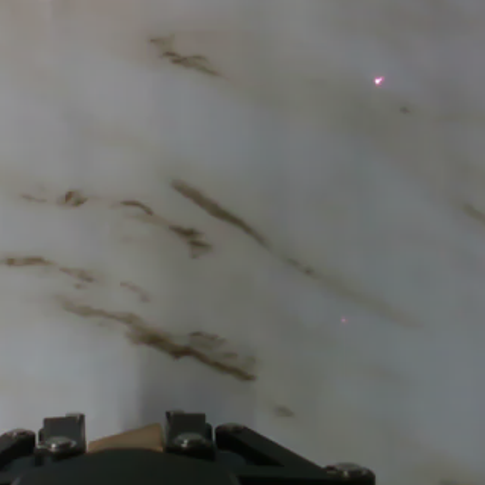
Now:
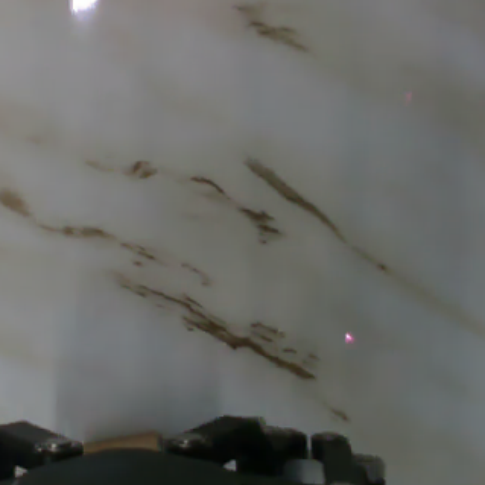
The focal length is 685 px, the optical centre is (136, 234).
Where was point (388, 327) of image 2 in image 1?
[319, 326]
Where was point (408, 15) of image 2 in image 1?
[311, 33]
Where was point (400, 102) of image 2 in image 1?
[311, 115]
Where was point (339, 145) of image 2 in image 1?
[258, 159]
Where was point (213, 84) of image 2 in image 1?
[134, 113]
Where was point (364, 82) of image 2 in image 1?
[275, 99]
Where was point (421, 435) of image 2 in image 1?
[360, 424]
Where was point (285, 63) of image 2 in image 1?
[199, 87]
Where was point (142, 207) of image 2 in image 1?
[78, 233]
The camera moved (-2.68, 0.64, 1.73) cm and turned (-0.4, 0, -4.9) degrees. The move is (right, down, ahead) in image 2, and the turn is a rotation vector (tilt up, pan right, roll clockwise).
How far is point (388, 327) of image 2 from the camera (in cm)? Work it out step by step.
Match in image 1: (319, 326)
Lens distortion: small
Corrected for the turn = (319, 326) rotated by (0.4, 0, 4.9) degrees = (311, 336)
Shift in x = 311 - 388 = -77 px
Pixels from centre = 311 - 136 = 175 px
Depth = (focal length · move right - pixels from centre · move ahead) / shift = (685 · (-2.68) - 175 · 1.73) / (-77) = (-1835.8 - 302.75) / (-77) = -2138.55 / (-77) = 27.8 cm
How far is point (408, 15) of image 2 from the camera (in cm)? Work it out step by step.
Match in image 1: (311, 33)
Lens distortion: small
Corrected for the turn = (311, 33) rotated by (0.4, 0, 4.9) degrees = (328, 44)
Shift in x = 328 - 408 = -80 px
Pixels from centre = 328 - 136 = 192 px
Depth = (focal length · move right - pixels from centre · move ahead) / shift = (685 · (-2.68) - 192 · 1.73) / (-80) = (-1835.8 - 332.16) / (-80) = -2167.96 / (-80) = 27.1 cm
